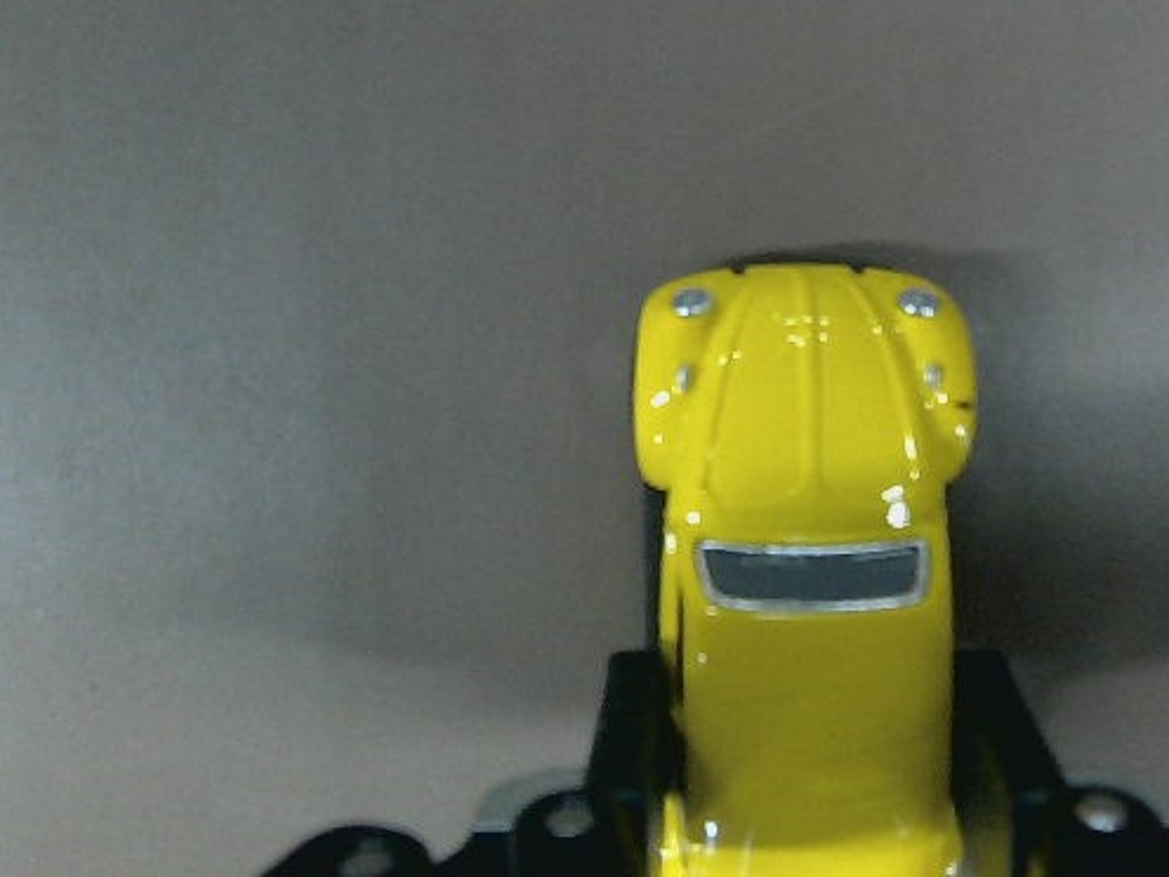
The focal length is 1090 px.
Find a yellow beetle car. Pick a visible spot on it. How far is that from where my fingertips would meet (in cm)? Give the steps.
Where the fingertips would meet: at (816, 707), depth ≈ 16.0 cm
Yellow beetle car: at (807, 392), depth ≈ 14.6 cm
Ahead = object depth − fingertip depth = 14.6 − 16.0 = -1.4 cm
Right of the fingertips ≈ -0.2 cm
Down from the fingertips ≈ -4.7 cm
Total distance = √(ahead² + right² + down²) = √((-1.4)² + (-0.2)² + (-4.7)²) = 4.9 cm
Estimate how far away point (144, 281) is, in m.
0.17
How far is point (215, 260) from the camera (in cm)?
16.9
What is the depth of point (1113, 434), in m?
0.17
